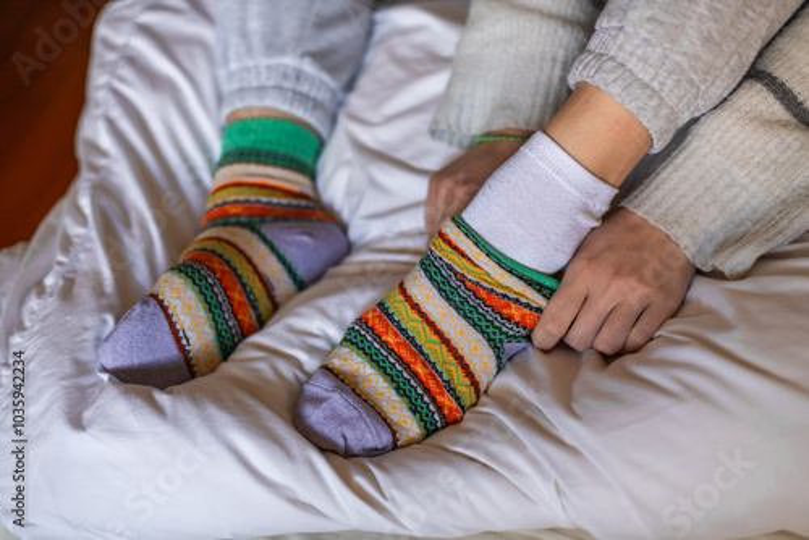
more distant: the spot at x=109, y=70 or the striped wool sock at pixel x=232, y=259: the spot at x=109, y=70
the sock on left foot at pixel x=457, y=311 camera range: 823 mm
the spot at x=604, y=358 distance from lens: 844 mm
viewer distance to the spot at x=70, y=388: 841 mm
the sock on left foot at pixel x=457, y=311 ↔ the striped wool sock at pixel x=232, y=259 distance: 195 mm
